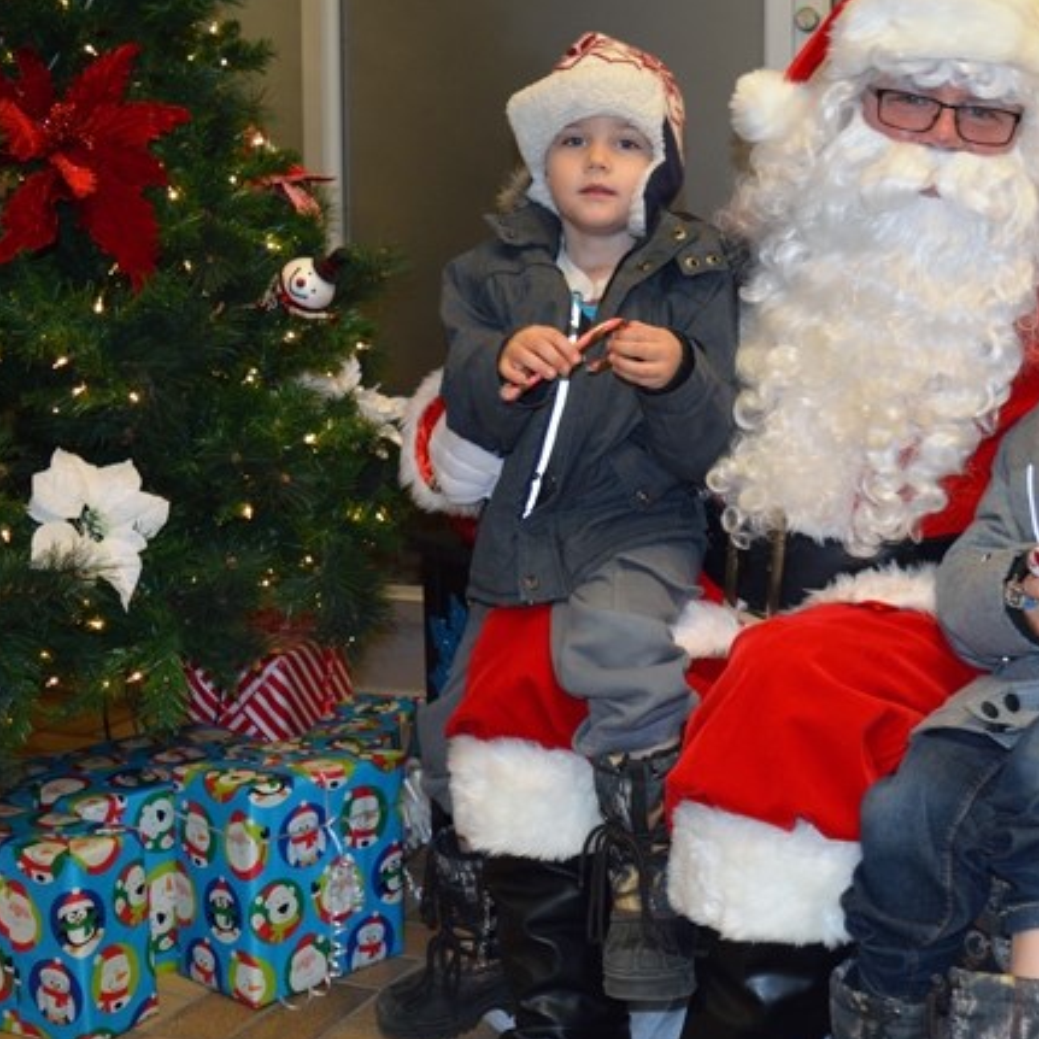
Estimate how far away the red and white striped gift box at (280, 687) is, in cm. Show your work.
Opposite edges: (189, 717), (351, 678)
Real span ≈ 29.5 cm
Span in the image = √((351 - 189)² + (717 - 678)²) = 167 px
Focal length ≈ 1620 px
Depth = focal length · real span / span in the image = 1620 · 29.5 / 167 = 286.2 cm
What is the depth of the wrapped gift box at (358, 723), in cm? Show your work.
Opposite edges: (310, 728), (415, 734)
Real span ≈ 17.4 cm
Span in the image = √((415 - 310)² + (734 - 728)²) = 105 px
Depth = focal length · real span / span in the image = 1620 · 17.4 / 105 = 268.5 cm
